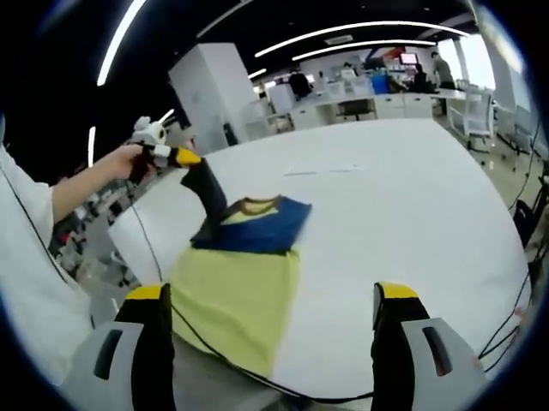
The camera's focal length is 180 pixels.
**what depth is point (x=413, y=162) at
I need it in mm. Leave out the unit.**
429

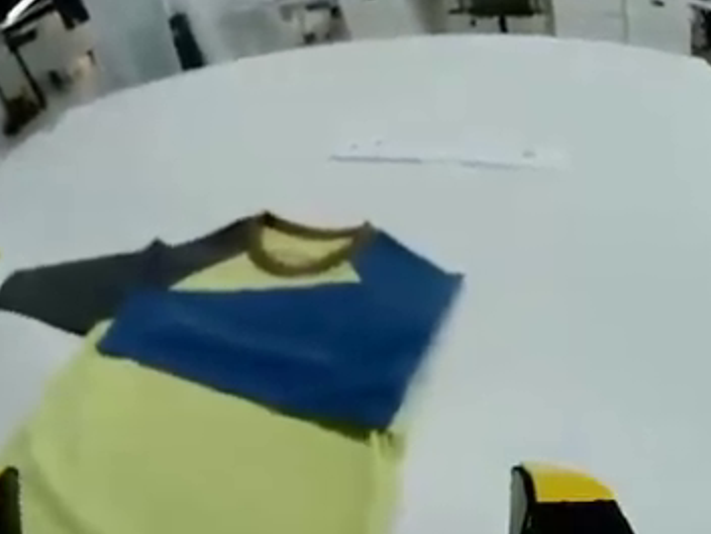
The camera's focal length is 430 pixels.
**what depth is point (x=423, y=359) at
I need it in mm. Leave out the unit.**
302

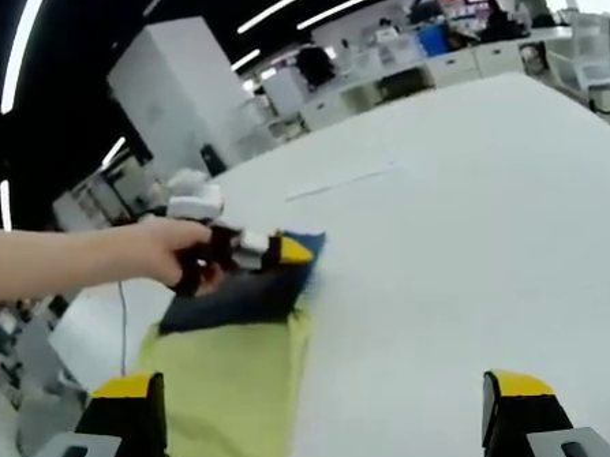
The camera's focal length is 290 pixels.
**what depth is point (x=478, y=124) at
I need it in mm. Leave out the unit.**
519

